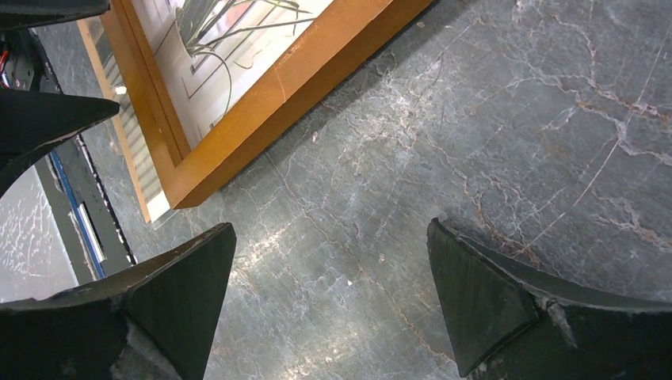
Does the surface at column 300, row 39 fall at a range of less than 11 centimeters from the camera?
No.
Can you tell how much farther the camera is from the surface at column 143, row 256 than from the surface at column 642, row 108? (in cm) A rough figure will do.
Approx. 19 centimeters.
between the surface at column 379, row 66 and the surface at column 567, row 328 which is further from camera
The surface at column 379, row 66.
